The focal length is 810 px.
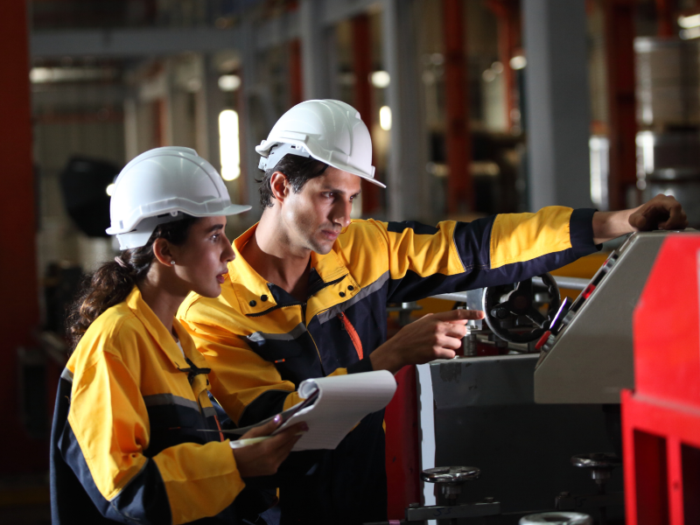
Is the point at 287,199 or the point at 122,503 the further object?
the point at 287,199

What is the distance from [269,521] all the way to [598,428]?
36.4 inches

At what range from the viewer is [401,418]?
88.9 inches

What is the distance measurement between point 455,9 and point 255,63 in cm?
385

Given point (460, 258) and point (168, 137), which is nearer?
point (460, 258)

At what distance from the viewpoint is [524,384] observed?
2.06 m

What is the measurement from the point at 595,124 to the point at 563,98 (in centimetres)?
884

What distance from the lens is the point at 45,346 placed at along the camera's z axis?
4.68m

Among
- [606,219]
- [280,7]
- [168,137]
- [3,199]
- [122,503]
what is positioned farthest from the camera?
[168,137]

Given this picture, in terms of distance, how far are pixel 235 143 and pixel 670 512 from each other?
53.3 feet

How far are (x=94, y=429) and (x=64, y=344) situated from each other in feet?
10.2

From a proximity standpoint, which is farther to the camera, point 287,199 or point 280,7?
point 280,7

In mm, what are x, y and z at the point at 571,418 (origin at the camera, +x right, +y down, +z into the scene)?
(604, 426, 2215)

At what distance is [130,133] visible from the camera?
844 inches

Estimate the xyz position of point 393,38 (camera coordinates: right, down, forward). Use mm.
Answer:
(477, -2463, 8941)

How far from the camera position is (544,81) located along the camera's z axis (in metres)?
6.46

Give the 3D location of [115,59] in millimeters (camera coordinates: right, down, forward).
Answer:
(-5503, -4744, 18965)

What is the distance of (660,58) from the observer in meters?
8.42

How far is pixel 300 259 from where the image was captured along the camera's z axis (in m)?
2.03

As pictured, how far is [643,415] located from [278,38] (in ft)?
39.2

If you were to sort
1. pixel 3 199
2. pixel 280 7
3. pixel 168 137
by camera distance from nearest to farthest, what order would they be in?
pixel 3 199, pixel 280 7, pixel 168 137

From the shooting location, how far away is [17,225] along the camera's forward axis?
5295 millimetres

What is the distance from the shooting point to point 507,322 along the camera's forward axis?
87.9 inches
